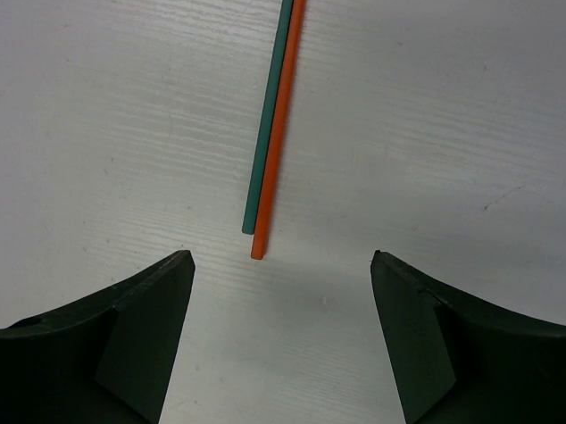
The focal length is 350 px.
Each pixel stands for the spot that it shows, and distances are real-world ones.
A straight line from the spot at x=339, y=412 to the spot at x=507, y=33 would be 8.7 in long.
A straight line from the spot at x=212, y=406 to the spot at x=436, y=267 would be 6.5 in long.
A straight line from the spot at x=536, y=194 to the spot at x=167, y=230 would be 7.6 in long.
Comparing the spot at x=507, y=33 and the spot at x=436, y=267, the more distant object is the spot at x=436, y=267.
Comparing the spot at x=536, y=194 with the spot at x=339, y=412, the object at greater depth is the spot at x=339, y=412.
